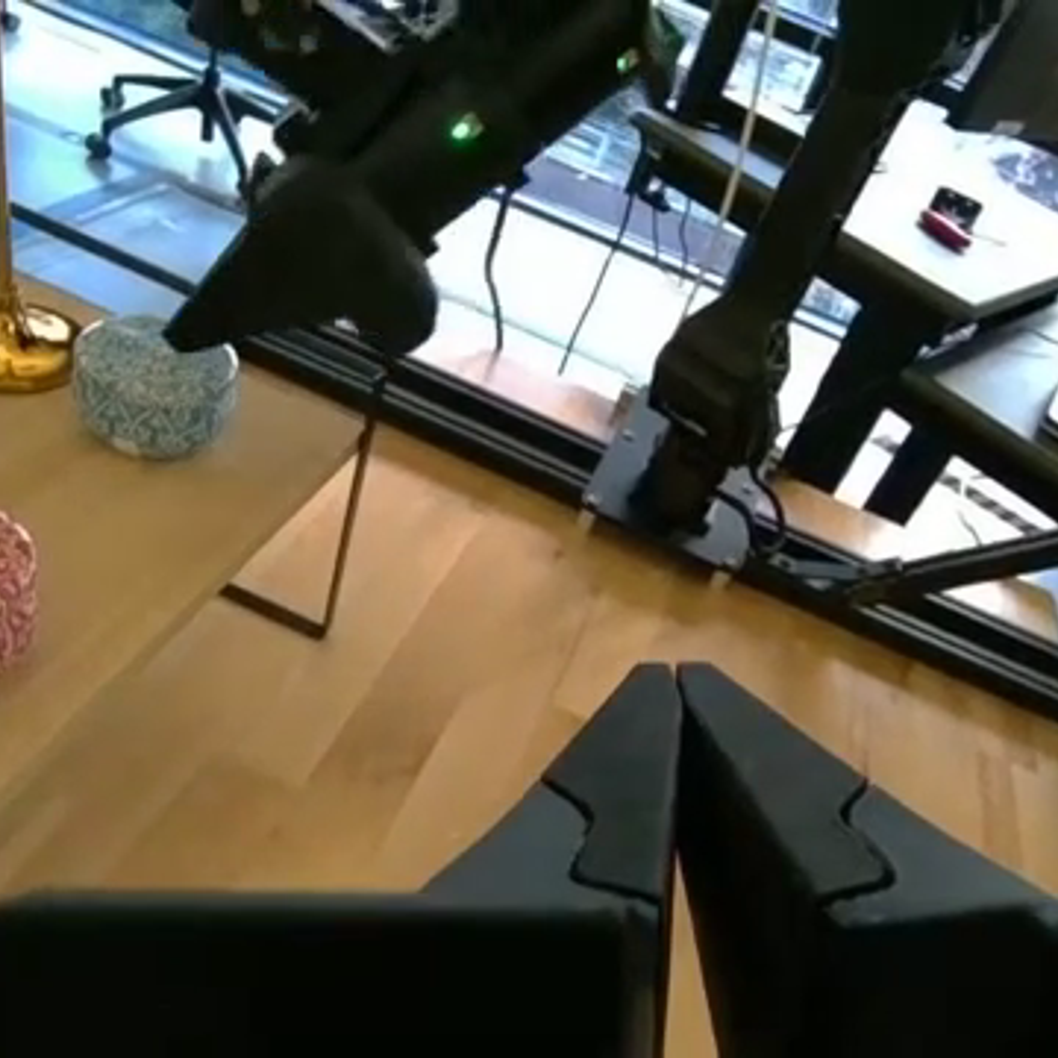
| the blue-green patterned bowl at (154, 395) span across | 6.1cm. |
| depth of the blue-green patterned bowl at (154, 395) | 37.3cm. |
